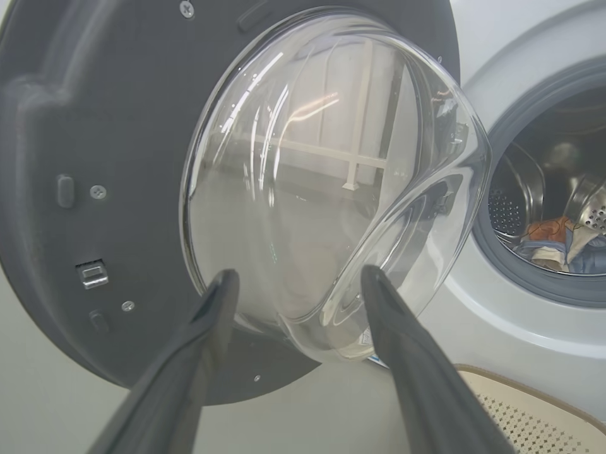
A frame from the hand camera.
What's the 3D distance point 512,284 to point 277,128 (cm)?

My estimate is 46.0 centimetres.

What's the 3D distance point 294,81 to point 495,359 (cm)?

My estimate is 54.9 centimetres.

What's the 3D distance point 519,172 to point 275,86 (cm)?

My estimate is 68.7 centimetres.

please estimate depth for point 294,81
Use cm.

That's 17.0 centimetres.

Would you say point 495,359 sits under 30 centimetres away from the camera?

No

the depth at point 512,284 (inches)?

The camera is 18.0 inches from point 512,284.

